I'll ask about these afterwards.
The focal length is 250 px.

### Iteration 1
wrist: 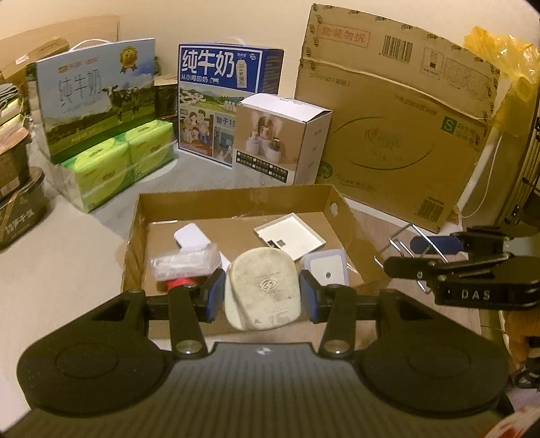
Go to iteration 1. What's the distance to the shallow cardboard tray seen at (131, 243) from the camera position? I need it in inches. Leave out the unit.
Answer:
11.2

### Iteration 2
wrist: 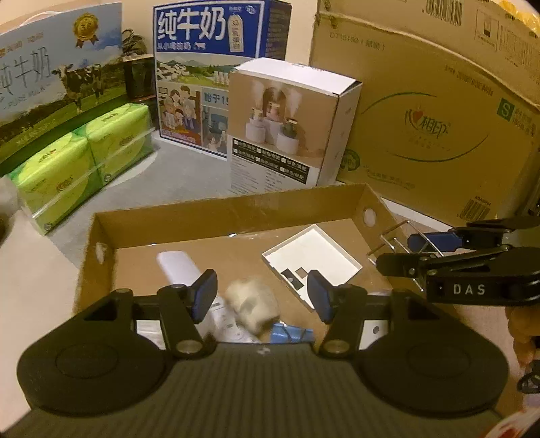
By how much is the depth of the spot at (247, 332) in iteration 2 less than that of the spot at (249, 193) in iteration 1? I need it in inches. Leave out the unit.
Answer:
7.9
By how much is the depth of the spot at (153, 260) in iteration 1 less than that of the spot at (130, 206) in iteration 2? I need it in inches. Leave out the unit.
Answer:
1.7

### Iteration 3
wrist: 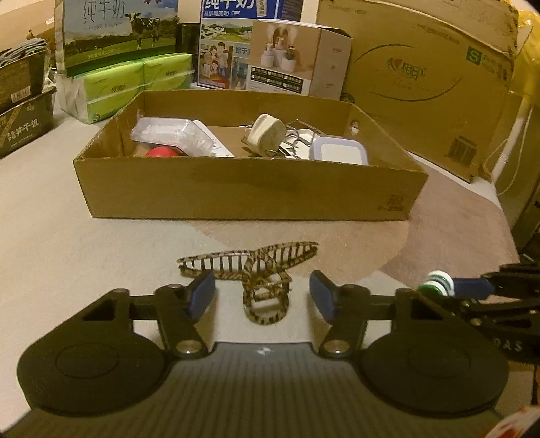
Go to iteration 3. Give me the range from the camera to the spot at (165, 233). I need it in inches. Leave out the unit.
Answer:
7.9
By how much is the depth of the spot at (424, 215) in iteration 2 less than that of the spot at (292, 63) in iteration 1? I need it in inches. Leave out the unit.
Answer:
18.7
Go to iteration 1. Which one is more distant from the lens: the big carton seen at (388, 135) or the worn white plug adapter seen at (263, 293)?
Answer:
big carton
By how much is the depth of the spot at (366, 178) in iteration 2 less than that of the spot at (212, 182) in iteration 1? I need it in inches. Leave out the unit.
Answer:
4.7
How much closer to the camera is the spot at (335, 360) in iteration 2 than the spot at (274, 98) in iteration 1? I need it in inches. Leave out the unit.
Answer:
14.2
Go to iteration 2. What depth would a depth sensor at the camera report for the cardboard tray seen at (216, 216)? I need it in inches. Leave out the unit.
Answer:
10.8
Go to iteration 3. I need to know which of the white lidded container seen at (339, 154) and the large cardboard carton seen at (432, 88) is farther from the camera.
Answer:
large cardboard carton
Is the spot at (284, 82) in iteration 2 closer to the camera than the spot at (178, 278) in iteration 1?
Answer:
yes
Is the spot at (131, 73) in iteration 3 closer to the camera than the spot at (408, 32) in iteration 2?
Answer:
no
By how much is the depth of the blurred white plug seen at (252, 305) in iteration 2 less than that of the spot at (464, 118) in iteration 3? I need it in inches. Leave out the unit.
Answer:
4.2
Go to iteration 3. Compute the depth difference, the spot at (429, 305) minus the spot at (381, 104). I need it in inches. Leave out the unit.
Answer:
-13.1
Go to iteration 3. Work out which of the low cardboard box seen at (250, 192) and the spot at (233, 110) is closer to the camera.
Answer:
low cardboard box seen at (250, 192)
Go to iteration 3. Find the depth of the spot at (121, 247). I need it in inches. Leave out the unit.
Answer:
7.2
